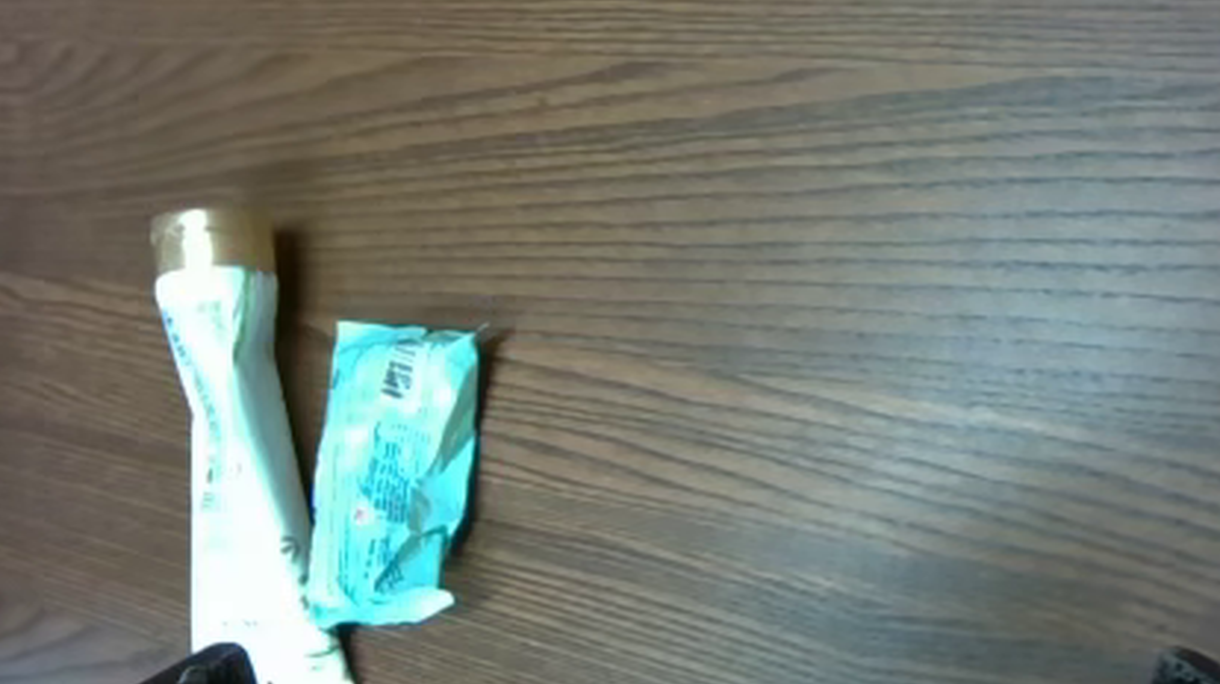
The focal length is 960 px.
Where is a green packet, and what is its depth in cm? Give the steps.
Position in the image: (399, 414)
Edge pixels: (376, 623), (410, 327)
Apparent span = sqrt((410 - 376)^2 + (623 - 327)^2) = 298 px
Real span: about 11.7 cm
Depth = focal length * real span / apparent span = 960 * 11.7 / 298 = 37.7 cm
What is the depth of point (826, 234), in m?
0.359
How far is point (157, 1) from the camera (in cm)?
48.2
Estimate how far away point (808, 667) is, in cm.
34.6
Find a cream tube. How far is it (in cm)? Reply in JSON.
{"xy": [216, 284], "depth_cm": 39.0}
